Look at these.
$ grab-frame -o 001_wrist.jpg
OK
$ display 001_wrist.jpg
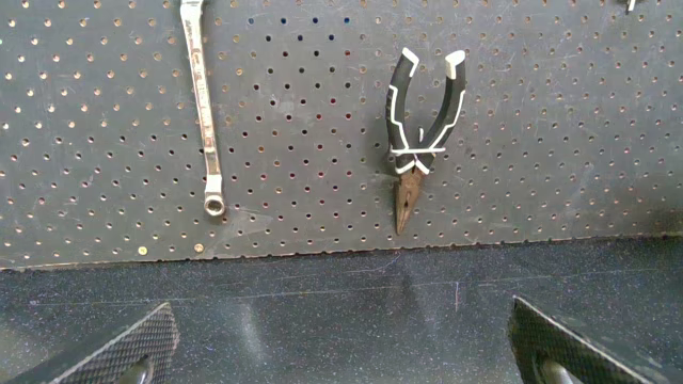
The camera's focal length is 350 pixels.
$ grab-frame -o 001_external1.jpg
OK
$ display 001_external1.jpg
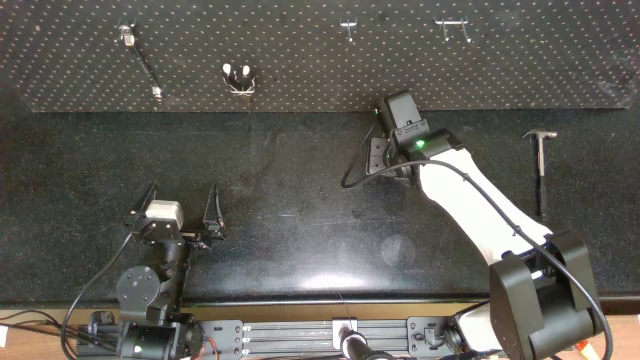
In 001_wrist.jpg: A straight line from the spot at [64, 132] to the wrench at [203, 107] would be 121 mm long.
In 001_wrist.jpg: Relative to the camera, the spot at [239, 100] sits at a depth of 293 mm.
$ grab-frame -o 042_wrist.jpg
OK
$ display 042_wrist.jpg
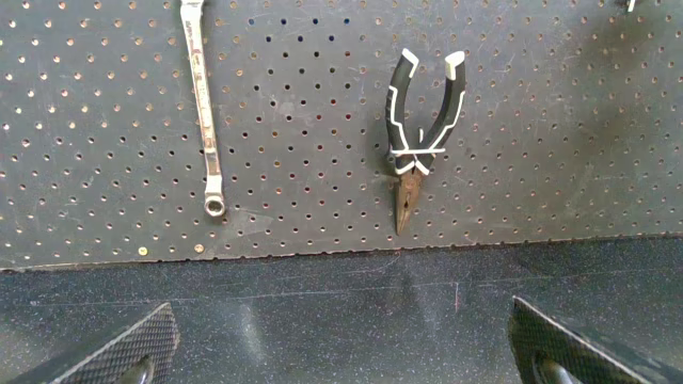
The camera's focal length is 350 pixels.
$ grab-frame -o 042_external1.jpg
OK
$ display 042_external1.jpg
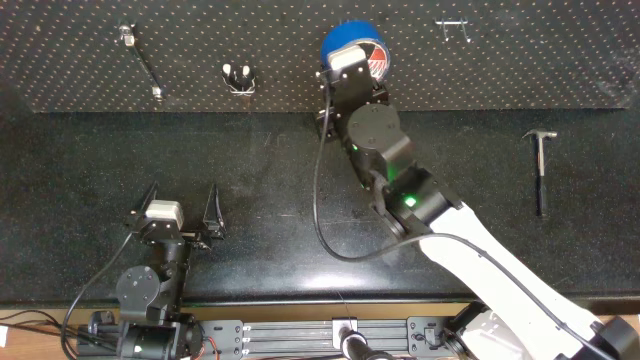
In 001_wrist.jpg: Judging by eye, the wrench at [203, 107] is 283 mm from the camera.
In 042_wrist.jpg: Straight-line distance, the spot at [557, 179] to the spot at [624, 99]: 91 mm.
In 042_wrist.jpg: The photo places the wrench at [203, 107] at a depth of 283 mm.
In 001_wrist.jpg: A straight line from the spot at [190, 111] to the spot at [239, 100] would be 42 mm long.
